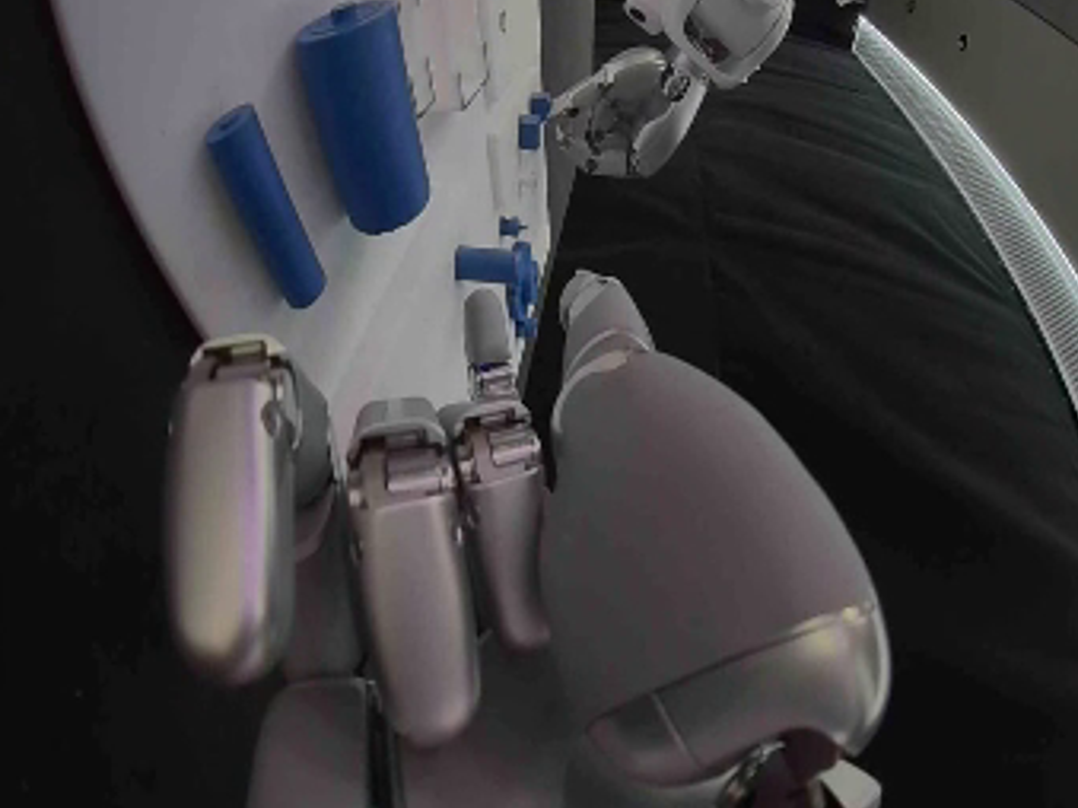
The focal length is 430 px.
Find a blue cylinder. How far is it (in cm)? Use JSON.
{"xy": [351, 62], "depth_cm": 10.8}
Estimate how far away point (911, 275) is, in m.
1.138
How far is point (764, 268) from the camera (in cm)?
111.7
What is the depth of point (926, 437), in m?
0.848
